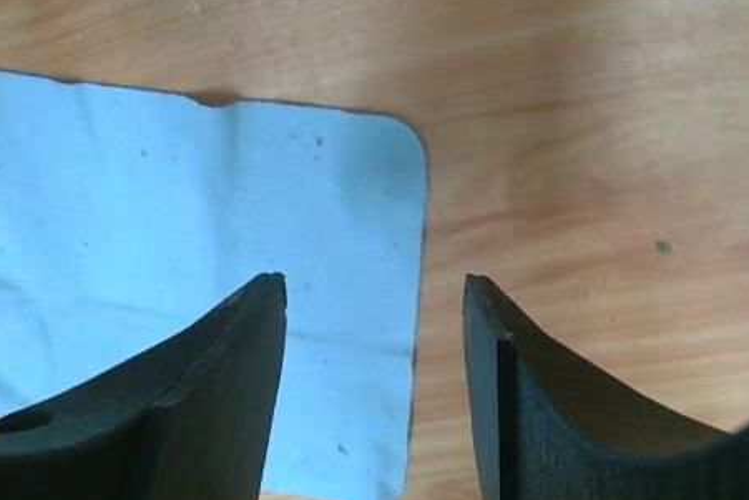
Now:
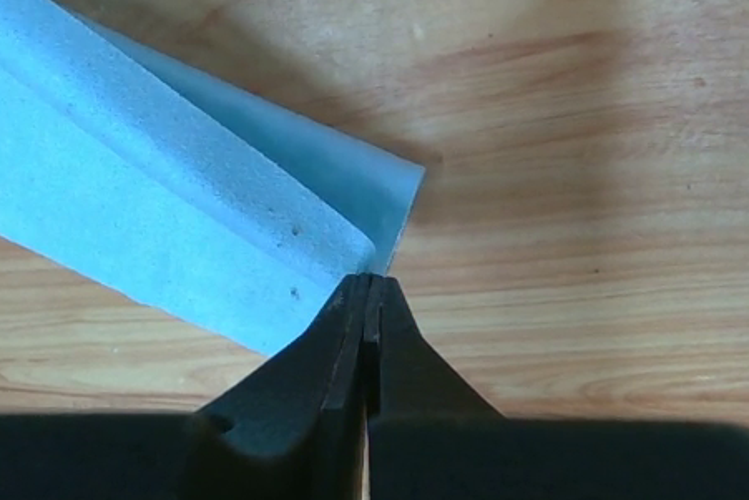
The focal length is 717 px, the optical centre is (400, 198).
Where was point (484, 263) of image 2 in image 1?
[452, 394]
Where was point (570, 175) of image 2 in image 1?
hidden
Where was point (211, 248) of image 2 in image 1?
hidden
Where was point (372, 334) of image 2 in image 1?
on the gripper
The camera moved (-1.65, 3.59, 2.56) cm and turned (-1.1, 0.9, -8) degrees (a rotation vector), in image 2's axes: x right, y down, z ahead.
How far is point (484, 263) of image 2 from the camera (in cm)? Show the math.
Match in image 1: (452, 394)
Lens distortion: small
Corrected for the turn = (452, 394) rotated by (1.1, -0.9, 8) degrees = (414, 384)
Disparity in y = 384 - 263 = 121 px
Pixels from centre = 384 - 198 = 186 px
Depth = (focal length * move down - pixels from centre * move ahead) / disparity = (717 * 3.59 - 186 * 2.56) / 121 = (2574.03 - 476.16) / 121 = 2097.87 / 121 = 17.3 cm
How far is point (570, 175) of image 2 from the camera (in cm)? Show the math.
Match in image 1: hidden, so can't triangulate
Depth: about 15.7 cm
